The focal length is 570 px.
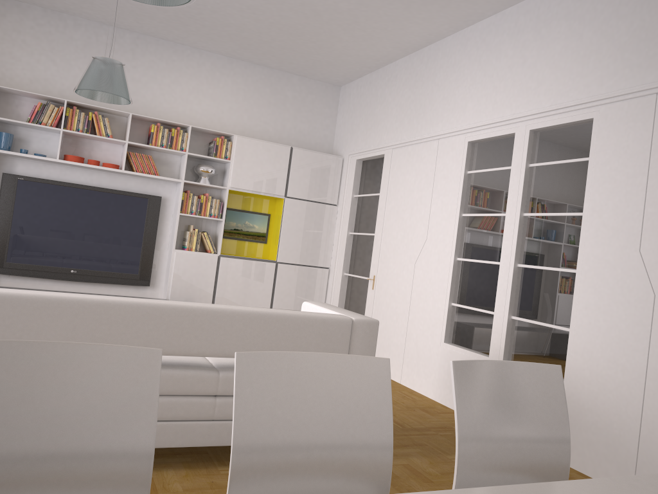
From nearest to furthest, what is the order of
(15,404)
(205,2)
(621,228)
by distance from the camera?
(15,404) < (621,228) < (205,2)

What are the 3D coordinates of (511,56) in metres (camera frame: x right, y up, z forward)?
(1.54, 1.50, 4.81)

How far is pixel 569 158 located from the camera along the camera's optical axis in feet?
13.7

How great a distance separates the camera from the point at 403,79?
6.38 meters

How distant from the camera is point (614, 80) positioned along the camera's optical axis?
386 cm

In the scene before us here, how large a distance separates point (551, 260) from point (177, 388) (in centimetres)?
281

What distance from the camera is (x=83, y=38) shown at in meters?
6.51

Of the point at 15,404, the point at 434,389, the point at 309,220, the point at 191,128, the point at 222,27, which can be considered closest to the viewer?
the point at 15,404

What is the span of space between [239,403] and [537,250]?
3425mm

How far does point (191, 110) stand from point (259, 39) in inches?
50.5

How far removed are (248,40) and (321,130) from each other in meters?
1.70

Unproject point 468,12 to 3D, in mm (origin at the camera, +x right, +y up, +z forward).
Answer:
(1254, 1995, 5112)

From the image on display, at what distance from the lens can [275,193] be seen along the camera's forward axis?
7.12 metres

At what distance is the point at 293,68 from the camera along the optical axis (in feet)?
24.1

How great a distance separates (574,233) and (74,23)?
18.8ft

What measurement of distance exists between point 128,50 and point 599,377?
5.97m

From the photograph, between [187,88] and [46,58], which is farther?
[187,88]

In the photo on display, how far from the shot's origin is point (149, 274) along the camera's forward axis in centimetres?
672

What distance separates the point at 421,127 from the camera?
5.94 m

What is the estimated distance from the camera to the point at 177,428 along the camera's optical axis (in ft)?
9.58

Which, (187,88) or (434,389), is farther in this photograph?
(187,88)

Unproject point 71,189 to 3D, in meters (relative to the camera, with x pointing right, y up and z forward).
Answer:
(-2.87, 0.51, 6.34)

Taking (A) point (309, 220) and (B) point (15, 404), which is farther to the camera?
(A) point (309, 220)
